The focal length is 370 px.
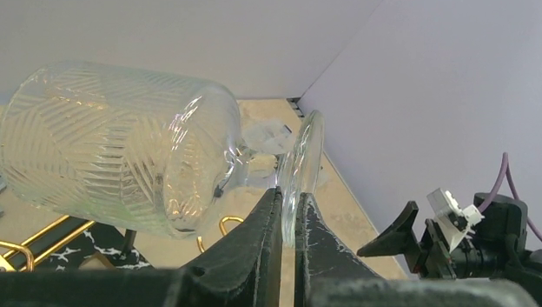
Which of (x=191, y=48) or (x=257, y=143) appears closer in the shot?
(x=191, y=48)

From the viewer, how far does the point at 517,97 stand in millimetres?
717

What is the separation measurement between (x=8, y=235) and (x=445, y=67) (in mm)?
853

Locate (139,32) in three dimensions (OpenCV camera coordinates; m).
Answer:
(-0.222, -0.206, 0.650)

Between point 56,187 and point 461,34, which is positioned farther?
point 461,34

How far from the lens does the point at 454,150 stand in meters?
0.821

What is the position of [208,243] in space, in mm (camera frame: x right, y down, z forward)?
(-107, 154, 669)

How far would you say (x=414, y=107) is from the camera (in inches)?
34.65

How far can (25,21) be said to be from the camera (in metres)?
0.545

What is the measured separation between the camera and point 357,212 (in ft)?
3.057

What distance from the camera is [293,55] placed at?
93.0cm

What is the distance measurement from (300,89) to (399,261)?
0.545 m

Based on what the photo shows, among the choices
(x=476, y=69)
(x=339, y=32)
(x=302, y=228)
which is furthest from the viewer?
(x=339, y=32)

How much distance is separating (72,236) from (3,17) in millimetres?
306

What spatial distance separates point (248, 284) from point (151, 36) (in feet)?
2.231

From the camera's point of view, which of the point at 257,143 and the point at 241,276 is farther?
the point at 257,143

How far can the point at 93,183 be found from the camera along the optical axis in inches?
5.33

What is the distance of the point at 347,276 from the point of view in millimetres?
74

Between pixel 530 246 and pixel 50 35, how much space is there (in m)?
0.956

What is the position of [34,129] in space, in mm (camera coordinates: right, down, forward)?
(-82, -9, 138)

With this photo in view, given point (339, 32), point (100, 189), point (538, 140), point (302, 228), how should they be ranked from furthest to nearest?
point (339, 32), point (538, 140), point (100, 189), point (302, 228)

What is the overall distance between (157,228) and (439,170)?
0.838 m

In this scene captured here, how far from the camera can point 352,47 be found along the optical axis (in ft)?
3.244
